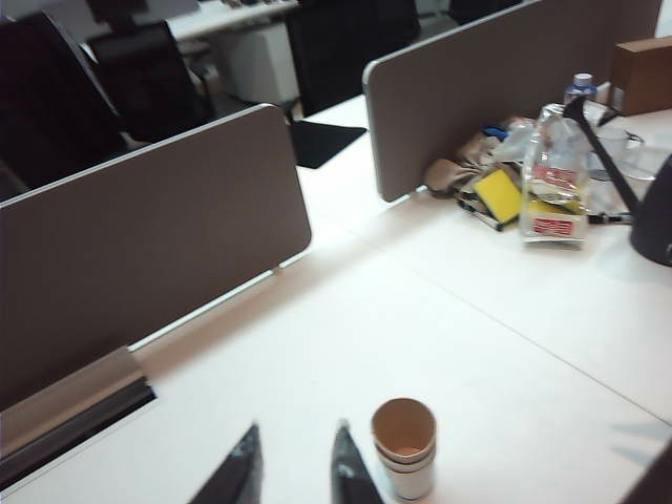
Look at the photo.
Roughly how far is the plastic bottle at [581, 92] from the spot at [583, 198] in the actual scene? Answer: About 24.2 cm.
The spot at [608, 279] and the spot at [32, 204]: distance? Answer: Approximately 93.6 cm.
What's the distance to the plastic bottle at [581, 92] from the camera position? Answer: Looks like 99.9 cm.
